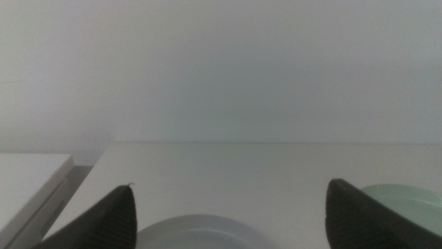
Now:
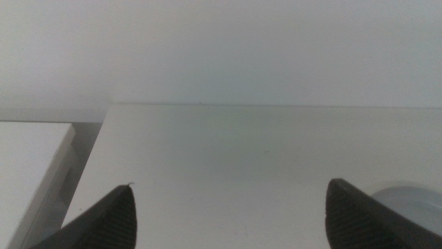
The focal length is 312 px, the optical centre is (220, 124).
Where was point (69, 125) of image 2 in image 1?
[69, 155]
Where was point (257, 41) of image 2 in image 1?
[244, 77]
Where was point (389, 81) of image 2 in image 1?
[363, 115]
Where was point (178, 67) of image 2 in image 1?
[176, 103]
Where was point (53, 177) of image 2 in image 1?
[47, 194]
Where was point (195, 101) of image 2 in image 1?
[190, 138]
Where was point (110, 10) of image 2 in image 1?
[122, 51]
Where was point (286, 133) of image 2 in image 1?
[276, 160]
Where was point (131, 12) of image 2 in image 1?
[139, 52]
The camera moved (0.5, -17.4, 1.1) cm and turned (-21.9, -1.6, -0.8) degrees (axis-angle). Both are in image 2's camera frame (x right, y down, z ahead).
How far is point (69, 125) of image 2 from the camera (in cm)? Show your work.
Same point in image 1: (69, 155)
Lens distortion: small
With the camera's turn undone = (69, 155) rotated by (21.9, 1.6, 0.8) degrees = (75, 31)
Shift in y = 31 - 125 = -94 px
Pixels from centre = 31 - 124 = -93 px
Depth = (focal length * move down - pixels from centre * move ahead) / shift = (312 * (-17.4) - (-93) * 1.1) / (-94) = (-5428.8 - (-102.3)) / (-94) = -5326.5 / (-94) = 56.7 cm
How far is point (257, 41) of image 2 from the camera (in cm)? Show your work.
Same point in image 1: (244, 77)
Lens distortion: small
With the camera's turn undone = (244, 77) rotated by (21.9, 1.6, 0.8) degrees = (259, -59)
Shift in y = -59 - 41 = -100 px
Pixels from centre = -59 - 124 = -183 px
Depth = (focal length * move down - pixels from centre * move ahead) / shift = (312 * (-17.4) - (-183) * 1.1) / (-100) = (-5428.8 - (-201.3)) / (-100) = -5227.5 / (-100) = 52.3 cm
